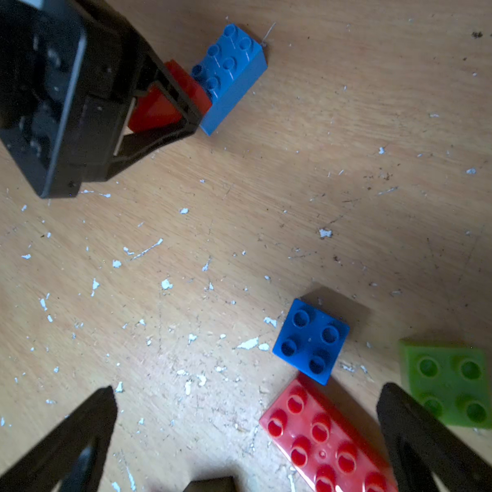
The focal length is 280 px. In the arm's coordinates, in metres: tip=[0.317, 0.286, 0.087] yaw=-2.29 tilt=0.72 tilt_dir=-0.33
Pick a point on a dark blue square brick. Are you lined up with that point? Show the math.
Dark blue square brick: at (310, 340)
Spot straight below the gripper: (281, 357)
Gap right in the picture: about 0.019 m
Gap up in the picture: about 0.013 m
Picture right, in the arm's axes = (cos(yaw), sin(yaw)) = (cos(-2.29), sin(-2.29)) = (-0.659, -0.752)
Picture up, in the arm's axes = (-sin(yaw), cos(yaw)) = (0.752, -0.659)
Move = gap right * picture right + gap up * picture up = 0.019 * (-0.659, -0.752) + 0.013 * (0.752, -0.659) = (-0.003, -0.023) m
New position = tip + move = (0.317, 0.286) + (-0.003, -0.023) = (0.314, 0.263) m
Distance to move = sqrt((-0.003)^2 + (-0.023)^2) = 0.023 m
Lined up (within 0.02 m)? 0.023 >= 0.02, so no
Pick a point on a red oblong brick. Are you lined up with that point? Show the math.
Red oblong brick: at (327, 438)
Spot straight below the gripper: (281, 357)
Gap right in the picture: about 0.026 m
Gap up in the picture: about -0.030 m
Picture right, in the arm's axes = (cos(yaw), sin(yaw)) = (cos(-2.29), sin(-2.29)) = (-0.659, -0.752)
Picture up, in the arm's axes = (-sin(yaw), cos(yaw)) = (0.752, -0.659)
Move = gap right * picture right + gap up * picture up = 0.026 * (-0.659, -0.752) + (-0.030) * (0.752, -0.659) = (-0.040, 0.000) m
New position = tip + move = (0.317, 0.286) + (-0.040, 0.000) = (0.277, 0.286) m
Distance to move = sqrt((-0.040)^2 + 0.000^2) = 0.040 m
Lined up (within 0.02 m)? 0.040 >= 0.02, so no
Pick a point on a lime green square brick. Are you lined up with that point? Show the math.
Lime green square brick: at (447, 382)
Spot straight below the gripper: (281, 357)
Gap right in the picture: about 0.080 m
Gap up in the picture: about -0.002 m
Picture right, in the arm's axes = (cos(yaw), sin(yaw)) = (cos(-2.29), sin(-2.29)) = (-0.659, -0.752)
Picture up, in the arm's axes = (-sin(yaw), cos(yaw)) = (0.752, -0.659)
Move = gap right * picture right + gap up * picture up = 0.080 * (-0.659, -0.752) + (-0.002) * (0.752, -0.659) = (-0.054, -0.059) m
New position = tip + move = (0.317, 0.286) + (-0.054, -0.059) = (0.263, 0.227) m
Distance to move = sqrt((-0.054)^2 + (-0.059)^2) = 0.080 m
Lined up (within 0.02 m)? 0.080 >= 0.02, so no
